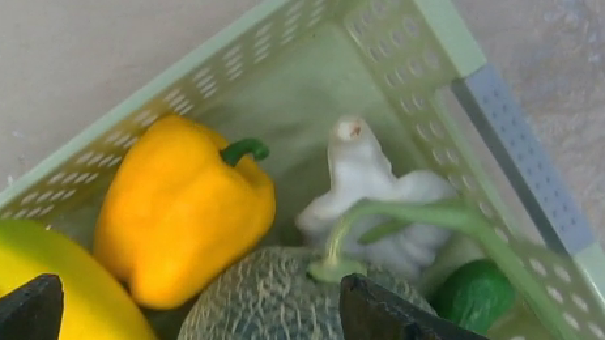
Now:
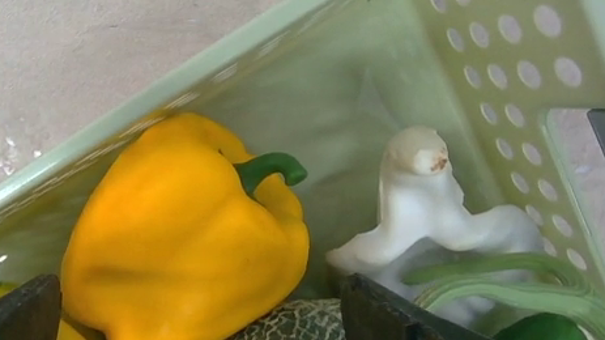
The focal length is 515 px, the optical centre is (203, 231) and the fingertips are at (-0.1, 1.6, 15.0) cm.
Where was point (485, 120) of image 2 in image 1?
[406, 112]
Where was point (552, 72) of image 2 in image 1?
[424, 62]
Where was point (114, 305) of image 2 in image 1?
[132, 258]
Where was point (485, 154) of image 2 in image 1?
[413, 140]
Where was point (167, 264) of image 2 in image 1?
[169, 221]
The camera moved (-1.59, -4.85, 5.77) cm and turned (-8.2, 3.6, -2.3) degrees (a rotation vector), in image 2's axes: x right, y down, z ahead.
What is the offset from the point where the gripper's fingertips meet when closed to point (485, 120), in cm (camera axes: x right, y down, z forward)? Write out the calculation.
Match in image 1: (406, 112)
Lens distortion: small
Corrected for the turn = (406, 112) rotated by (8.2, -3.6, 2.3) degrees = (383, 43)
Parallax in x = 383 - 485 = -102 px
Pixels from centre = 383 - 203 = 180 px
Depth = (focal length * move right - pixels from centre * move ahead) / parallax = (515 * (-1.59) - 180 * 5.77) / (-102) = (-818.85 - 1038.6) / (-102) = -1857.45 / (-102) = 18.2 cm
Right of the camera ~ 10.1 cm
Down from the camera ~ -4.0 cm
Offset = (right, down, depth) - fingertips = (10.1, -4.0, 18.2) - (-0.1, 1.6, 15.0) = (10.2, -5.6, 3.2) cm
If I closed now, would that point be between the fingertips? no
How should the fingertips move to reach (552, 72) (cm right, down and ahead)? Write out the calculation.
Match in image 1: (424, 62)
Lens distortion: small
Corrected for the turn = (424, 62) rotated by (8.2, -3.6, 2.3) degrees = (406, -10)
Parallax in x = 406 - 552 = -146 px
Pixels from centre = 406 - 203 = 203 px
Depth = (focal length * move right - pixels from centre * move ahead) / parallax = (515 * (-1.59) - 203 * 5.77) / (-146) = (-818.85 - 1171.31) / (-146) = -1990.16 / (-146) = 13.6 cm
Right of the camera ~ 9.4 cm
Down from the camera ~ -4.3 cm
Offset = (right, down, depth) - fingertips = (9.4, -4.3, 13.6) - (-0.1, 1.6, 15.0) = (9.5, -5.9, -1.4) cm
If I closed now, would that point be between the fingertips? no
